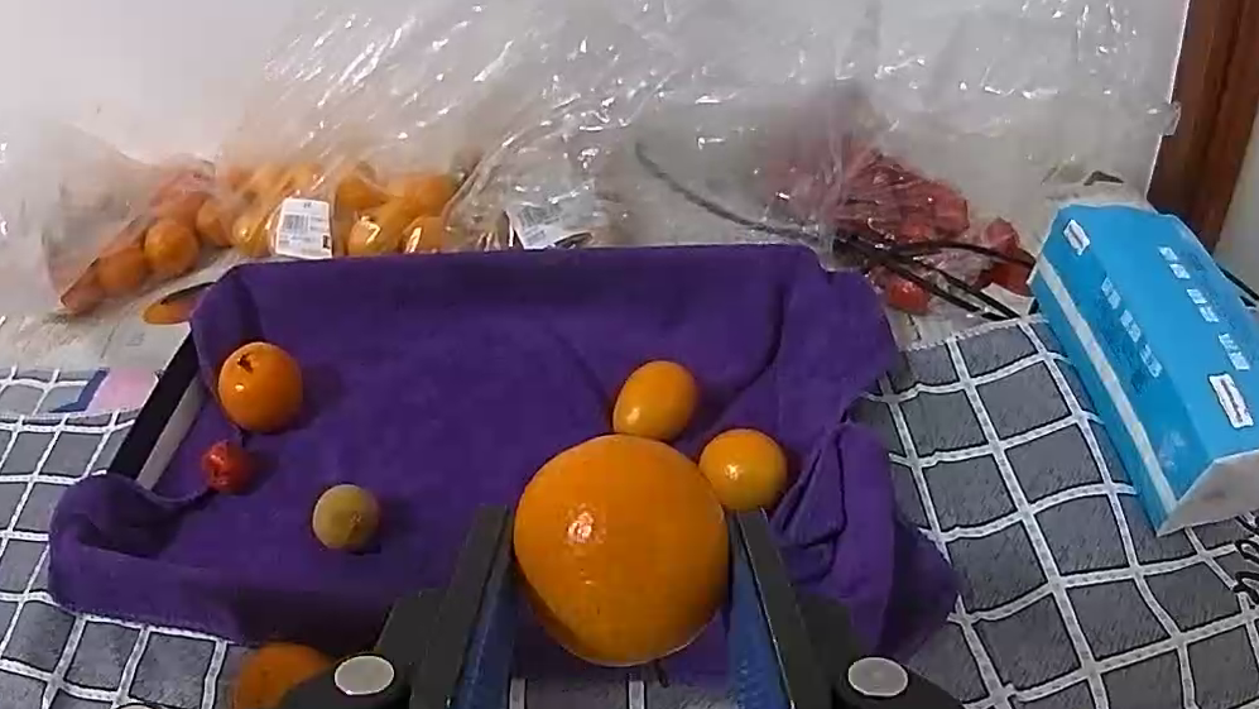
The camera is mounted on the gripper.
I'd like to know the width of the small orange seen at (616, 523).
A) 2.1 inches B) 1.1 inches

B

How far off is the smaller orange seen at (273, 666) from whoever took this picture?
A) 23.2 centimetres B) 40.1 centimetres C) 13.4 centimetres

A

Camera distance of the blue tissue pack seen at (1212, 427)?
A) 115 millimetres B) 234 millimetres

B

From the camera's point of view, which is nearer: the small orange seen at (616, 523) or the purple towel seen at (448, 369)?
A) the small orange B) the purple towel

A

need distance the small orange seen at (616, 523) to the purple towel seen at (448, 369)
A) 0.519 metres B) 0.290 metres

B

